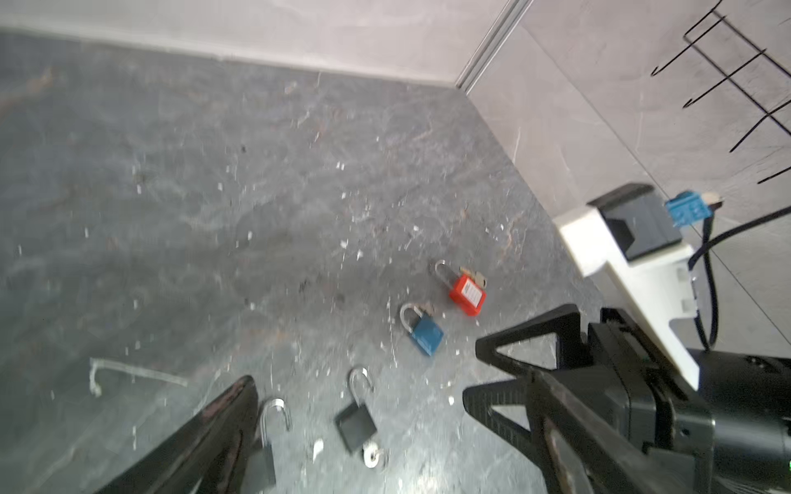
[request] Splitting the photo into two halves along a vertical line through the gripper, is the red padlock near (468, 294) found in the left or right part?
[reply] Right.
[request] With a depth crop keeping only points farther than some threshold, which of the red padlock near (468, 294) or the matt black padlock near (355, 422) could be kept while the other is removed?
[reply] The red padlock.
